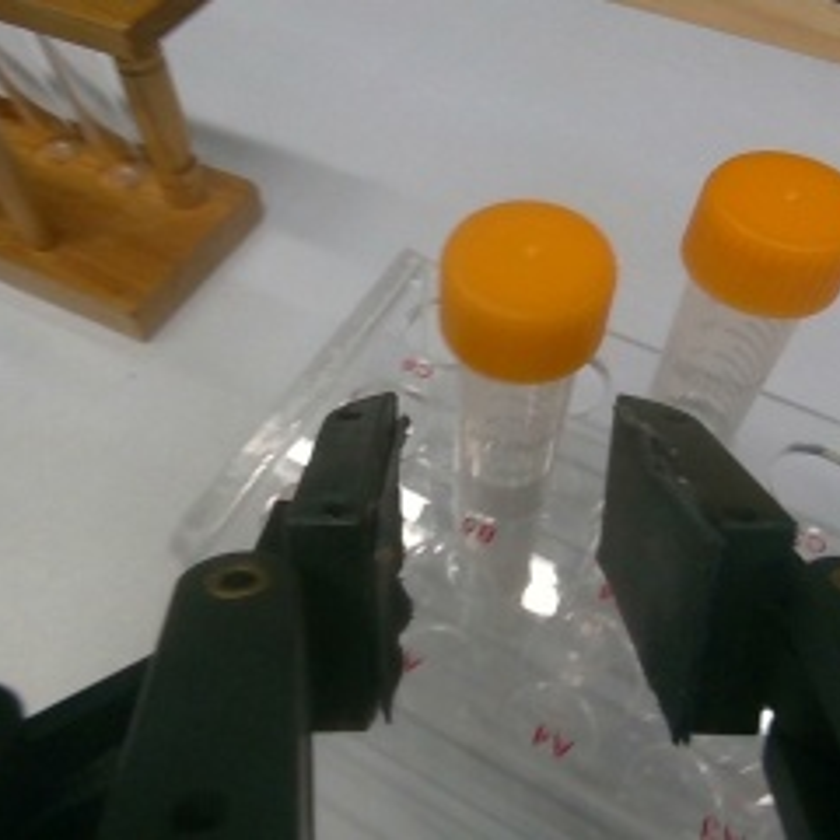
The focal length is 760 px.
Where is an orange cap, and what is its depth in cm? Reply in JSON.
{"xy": [526, 257], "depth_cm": 8.7}
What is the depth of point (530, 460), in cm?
10.4
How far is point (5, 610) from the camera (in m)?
0.188
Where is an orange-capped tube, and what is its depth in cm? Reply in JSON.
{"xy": [782, 215], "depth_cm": 9.2}
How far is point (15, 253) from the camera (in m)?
0.242
